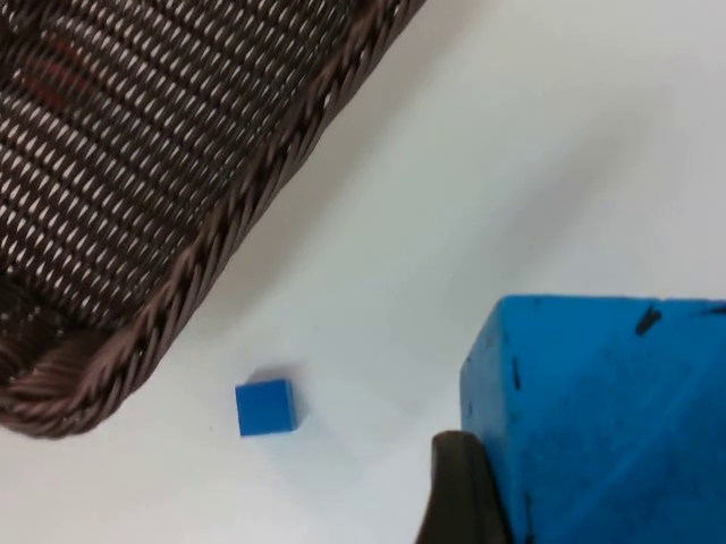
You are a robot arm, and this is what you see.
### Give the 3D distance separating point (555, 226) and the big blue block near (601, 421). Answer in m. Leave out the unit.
0.35

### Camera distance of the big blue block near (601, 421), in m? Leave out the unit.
0.09

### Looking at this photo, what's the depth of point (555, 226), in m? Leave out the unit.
0.42

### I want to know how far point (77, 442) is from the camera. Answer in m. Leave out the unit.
0.41

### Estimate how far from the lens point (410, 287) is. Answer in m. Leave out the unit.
0.42

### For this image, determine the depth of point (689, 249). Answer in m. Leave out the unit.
0.42

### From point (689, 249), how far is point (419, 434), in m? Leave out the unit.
0.20

